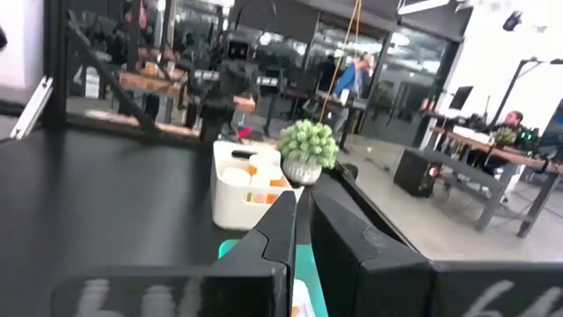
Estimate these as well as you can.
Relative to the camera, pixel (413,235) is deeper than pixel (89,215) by 6.9 ft.
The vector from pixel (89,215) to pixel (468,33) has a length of 19.3 ft.
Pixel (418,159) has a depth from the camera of 11.5 ft.
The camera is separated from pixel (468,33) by 15.4 ft.
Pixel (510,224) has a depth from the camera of 11.1 ft.
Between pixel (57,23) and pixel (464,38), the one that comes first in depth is pixel (57,23).
